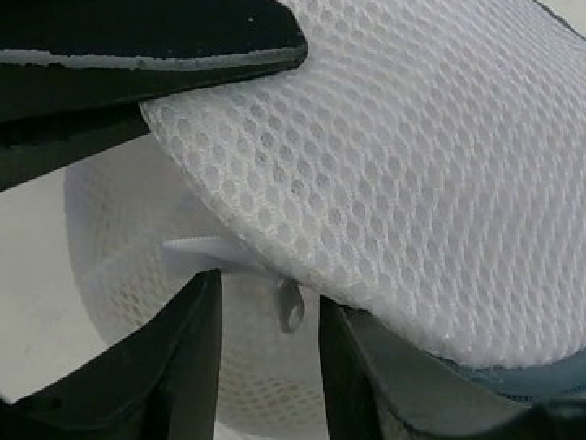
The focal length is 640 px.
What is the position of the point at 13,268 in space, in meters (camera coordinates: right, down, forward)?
(-0.144, 0.025, 0.325)

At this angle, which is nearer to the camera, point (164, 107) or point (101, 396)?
point (101, 396)

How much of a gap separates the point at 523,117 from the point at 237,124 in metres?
0.074

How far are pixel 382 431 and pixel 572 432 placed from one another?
3.5cm

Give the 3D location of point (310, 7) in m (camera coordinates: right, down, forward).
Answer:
(0.004, -0.047, 0.140)

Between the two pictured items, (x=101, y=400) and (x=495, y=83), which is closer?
(x=101, y=400)

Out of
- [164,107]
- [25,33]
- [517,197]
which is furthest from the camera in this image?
[517,197]

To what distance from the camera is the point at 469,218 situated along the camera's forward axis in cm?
14.1

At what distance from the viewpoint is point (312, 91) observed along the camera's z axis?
0.434 feet

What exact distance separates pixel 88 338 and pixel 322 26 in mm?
218

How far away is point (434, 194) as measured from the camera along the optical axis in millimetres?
137

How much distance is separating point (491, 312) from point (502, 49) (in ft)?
0.221

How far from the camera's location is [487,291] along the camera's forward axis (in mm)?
139

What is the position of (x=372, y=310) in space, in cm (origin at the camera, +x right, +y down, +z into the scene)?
(1.5, 1.8, 12.6)

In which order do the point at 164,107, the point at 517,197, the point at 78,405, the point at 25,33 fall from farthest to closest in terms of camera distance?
the point at 517,197 > the point at 164,107 > the point at 25,33 > the point at 78,405

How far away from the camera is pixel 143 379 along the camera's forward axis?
0.089 m

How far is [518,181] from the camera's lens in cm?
15.0

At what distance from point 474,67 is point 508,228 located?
3.9 centimetres

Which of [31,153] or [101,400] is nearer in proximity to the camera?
[101,400]

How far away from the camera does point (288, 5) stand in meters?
0.138

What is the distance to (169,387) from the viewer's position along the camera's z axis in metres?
0.086

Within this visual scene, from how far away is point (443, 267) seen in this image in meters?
0.135
